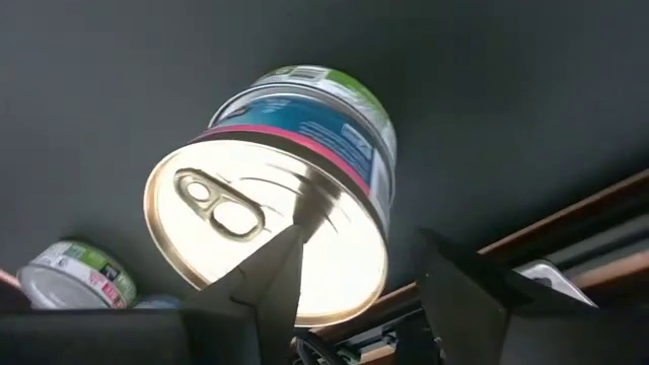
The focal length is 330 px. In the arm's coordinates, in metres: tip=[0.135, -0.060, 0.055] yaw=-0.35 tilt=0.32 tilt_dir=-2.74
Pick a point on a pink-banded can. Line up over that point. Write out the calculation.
Pink-banded can: pixel (274, 219)
Where the gripper would land: (358, 240)
Offset right in the picture ≈ -0.029 m
Offset up in the picture ≈ 0.003 m
Picture right, in the arm's axes = (cos(yaw), sin(yaw)) = (cos(-0.35), sin(-0.35)) = (0.939, -0.343)
Picture up, in the arm's axes = (-sin(yaw), cos(yaw)) = (0.343, 0.939)
Move = offset right · picture right + offset up · picture up = -0.029 · (0.939, -0.343) + 0.003 · (0.343, 0.939) = (-0.026, 0.013) m
Target = tip + move = (0.135, -0.060) + (-0.026, 0.013) = (0.109, -0.047) m
Distance to move = √((-0.026)² + 0.013²) = 0.029 m
Lined up to begin with (within 0.02 m)? 0.029 ≥ 0.02, so no
